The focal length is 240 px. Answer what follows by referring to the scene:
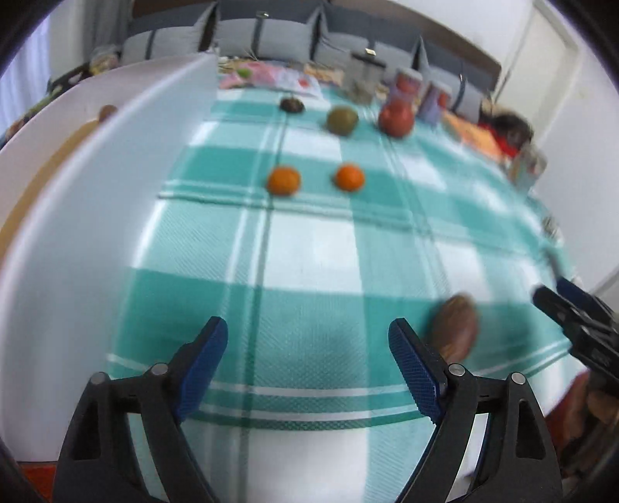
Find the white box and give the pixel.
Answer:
(70, 217)

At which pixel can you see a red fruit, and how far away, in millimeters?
(395, 118), 329 millimeters

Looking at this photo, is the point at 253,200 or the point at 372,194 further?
the point at 372,194

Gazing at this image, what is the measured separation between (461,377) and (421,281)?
0.476 ft

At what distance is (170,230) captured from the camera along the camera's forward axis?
0.592ft

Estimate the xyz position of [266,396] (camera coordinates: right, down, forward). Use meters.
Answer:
(-0.024, 0.086, 0.127)

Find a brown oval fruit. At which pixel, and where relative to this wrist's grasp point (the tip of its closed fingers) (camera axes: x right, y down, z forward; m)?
(455, 327), offset (0.108, 0.017, 0.012)

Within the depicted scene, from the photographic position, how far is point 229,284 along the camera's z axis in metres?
0.17

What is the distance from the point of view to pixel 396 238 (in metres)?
0.22

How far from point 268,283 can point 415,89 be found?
53.6 centimetres

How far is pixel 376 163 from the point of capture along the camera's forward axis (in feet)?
0.97

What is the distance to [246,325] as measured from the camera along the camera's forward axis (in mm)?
151

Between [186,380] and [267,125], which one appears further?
[267,125]

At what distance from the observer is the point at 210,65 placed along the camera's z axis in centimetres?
24.2

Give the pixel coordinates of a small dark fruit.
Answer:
(292, 103)

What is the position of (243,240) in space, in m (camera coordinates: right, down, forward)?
(-0.051, -0.013, 0.189)

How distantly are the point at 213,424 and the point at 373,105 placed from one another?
0.62m

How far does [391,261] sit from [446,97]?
0.51 m

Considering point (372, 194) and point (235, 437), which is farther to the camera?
point (372, 194)

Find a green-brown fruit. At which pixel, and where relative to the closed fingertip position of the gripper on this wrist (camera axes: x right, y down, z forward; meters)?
(341, 120), offset (0.051, -0.228, 0.169)

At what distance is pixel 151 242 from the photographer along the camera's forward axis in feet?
0.56

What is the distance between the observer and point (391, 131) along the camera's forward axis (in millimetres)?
348
